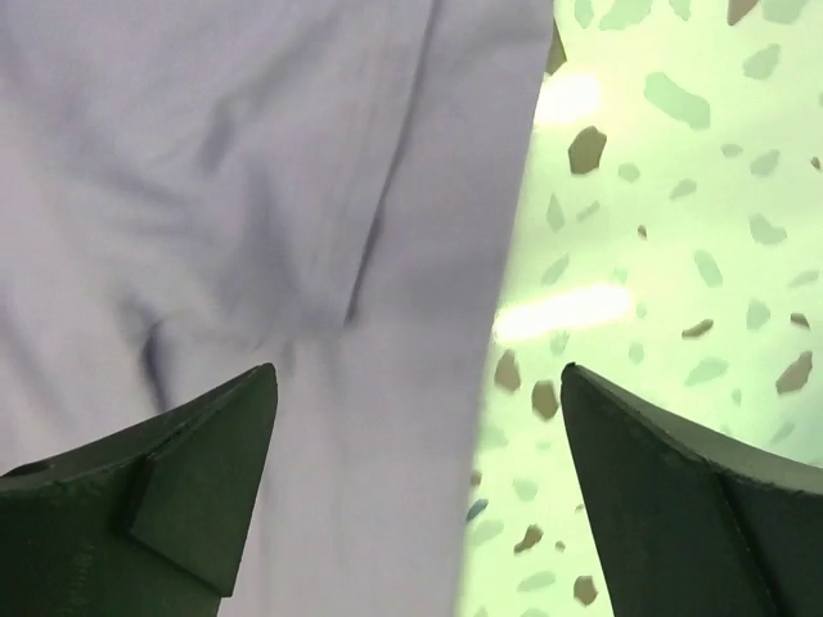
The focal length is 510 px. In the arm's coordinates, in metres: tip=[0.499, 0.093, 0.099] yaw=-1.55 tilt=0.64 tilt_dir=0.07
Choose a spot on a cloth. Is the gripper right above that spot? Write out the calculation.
Cloth: at (247, 183)
Spot straight below the gripper: (424, 315)
Offset right in the image ≈ -0.074 m
Offset up in the image ≈ 0.057 m
Image right, in the arm's axes = (cos(yaw), sin(yaw)) = (cos(-1.55), sin(-1.55)) = (0.021, -1.000)
Image up, in the arm's axes = (-sin(yaw), cos(yaw)) = (1.000, 0.021)
Move = offset right × image right + offset up × image up = -0.074 × (0.021, -1.000) + 0.057 × (1.000, 0.021) = (0.055, 0.075) m
Target = tip + move = (0.499, 0.093) + (0.055, 0.075) = (0.554, 0.168) m
Distance to move = √(0.055² + 0.075²) = 0.093 m
Lined up (within 0.02 m)? 0.093 ≥ 0.02, so no
